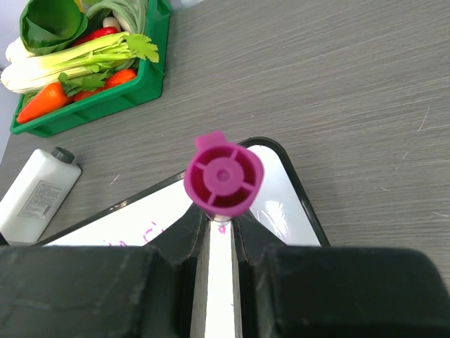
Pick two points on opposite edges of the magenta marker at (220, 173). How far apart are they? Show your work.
Real span ≈ 1.6 cm
Opposite edges: (199, 206), (240, 146)
Span in pixels = √((240 − 199)² + (206 − 146)²) = 73 px
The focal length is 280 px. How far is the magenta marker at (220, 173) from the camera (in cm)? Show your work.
Depth = focal length × real span ÷ span in pixels = 280 × 1.6 ÷ 73 = 6.1 cm
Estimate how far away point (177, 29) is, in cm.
50.6
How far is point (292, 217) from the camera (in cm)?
19.3
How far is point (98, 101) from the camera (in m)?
0.451
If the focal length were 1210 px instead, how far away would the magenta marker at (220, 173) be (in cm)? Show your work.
Depth = focal length × real span ÷ span in pixels = 1210 × 1.6 ÷ 73 = 26.5 cm
